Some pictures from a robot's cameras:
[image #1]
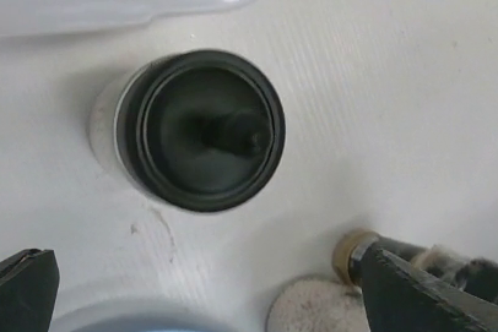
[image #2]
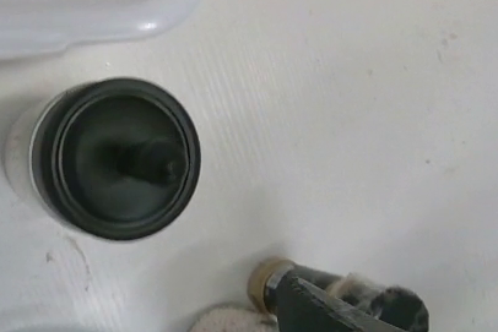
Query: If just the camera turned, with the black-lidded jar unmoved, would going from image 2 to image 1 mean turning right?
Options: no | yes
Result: no
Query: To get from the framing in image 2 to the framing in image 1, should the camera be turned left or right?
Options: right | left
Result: left
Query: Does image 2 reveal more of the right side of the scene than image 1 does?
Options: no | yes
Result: yes
